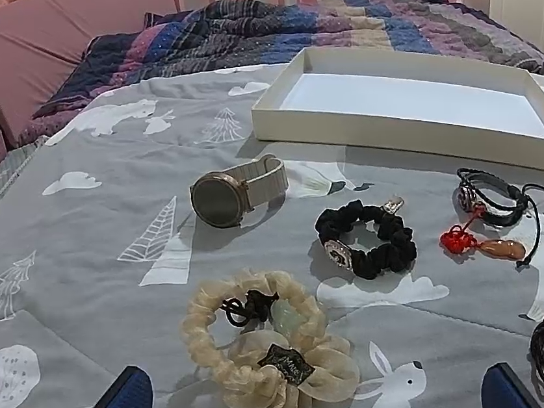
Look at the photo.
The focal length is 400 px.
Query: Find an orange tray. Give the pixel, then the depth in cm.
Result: Not visible.
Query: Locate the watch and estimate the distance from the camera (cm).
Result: column 237, row 191, 27.8 cm
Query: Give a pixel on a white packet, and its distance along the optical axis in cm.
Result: No white packet visible.
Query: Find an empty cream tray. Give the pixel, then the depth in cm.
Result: column 407, row 130, 35.1 cm
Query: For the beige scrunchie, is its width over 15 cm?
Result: Nope.
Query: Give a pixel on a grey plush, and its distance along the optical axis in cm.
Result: Not found.
